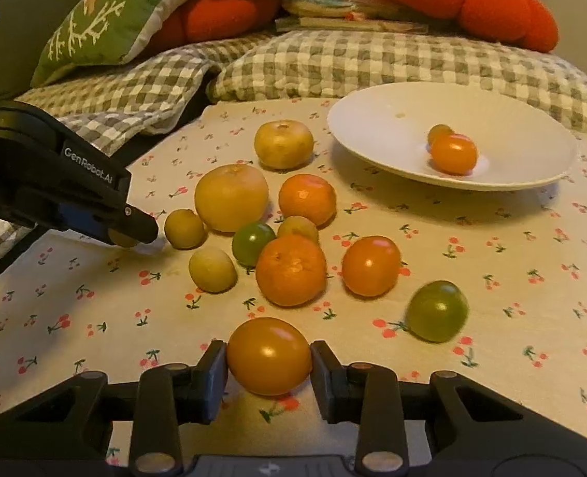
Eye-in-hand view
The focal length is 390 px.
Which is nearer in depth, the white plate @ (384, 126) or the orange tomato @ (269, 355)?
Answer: orange tomato
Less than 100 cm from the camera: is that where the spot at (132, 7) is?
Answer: yes
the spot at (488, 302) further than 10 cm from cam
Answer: yes
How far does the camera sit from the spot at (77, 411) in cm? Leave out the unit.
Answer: 6.4
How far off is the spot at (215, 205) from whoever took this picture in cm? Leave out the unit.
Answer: 24.9
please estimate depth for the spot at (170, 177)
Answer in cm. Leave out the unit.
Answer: 35.0
